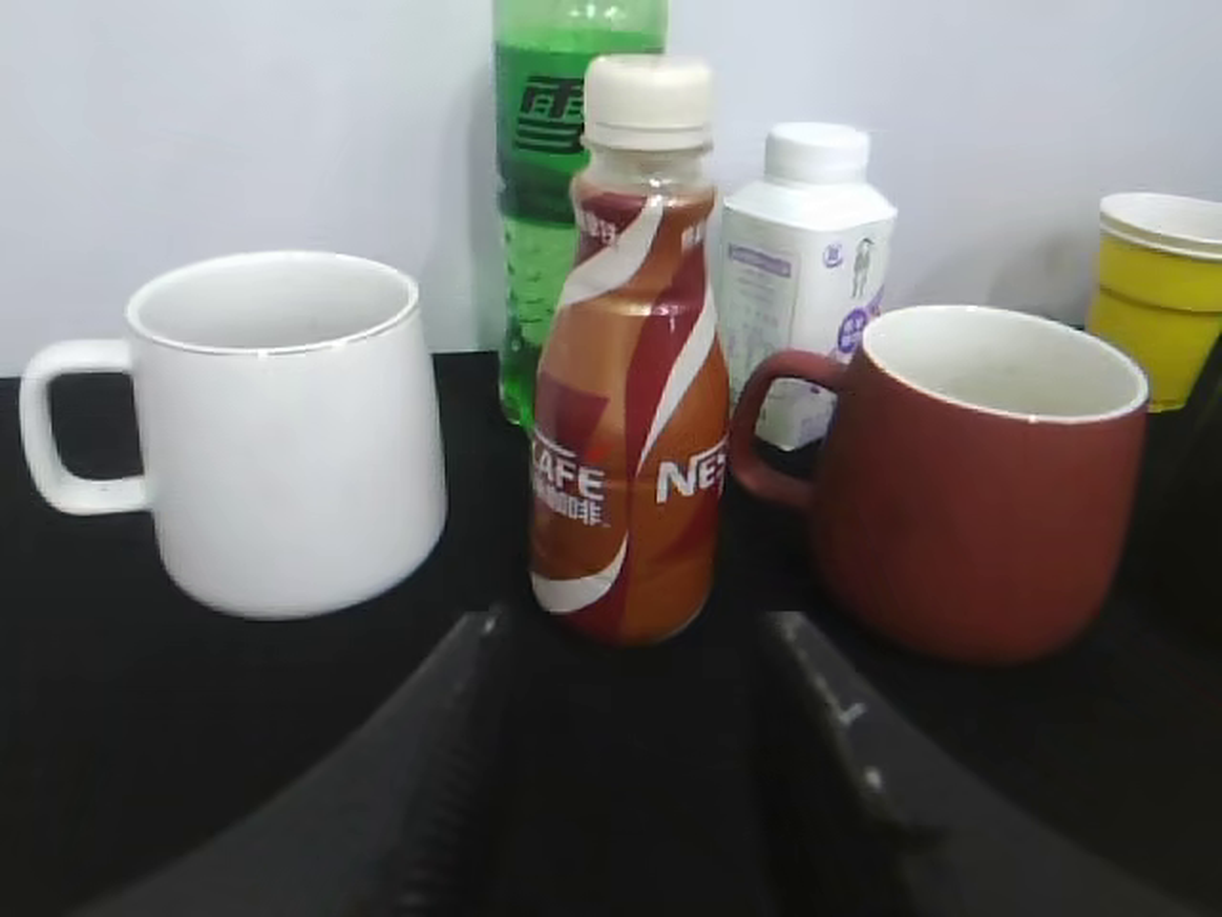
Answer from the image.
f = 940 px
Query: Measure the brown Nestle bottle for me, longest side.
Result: Around 15.6 cm long.
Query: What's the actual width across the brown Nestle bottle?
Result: roughly 4.7 cm
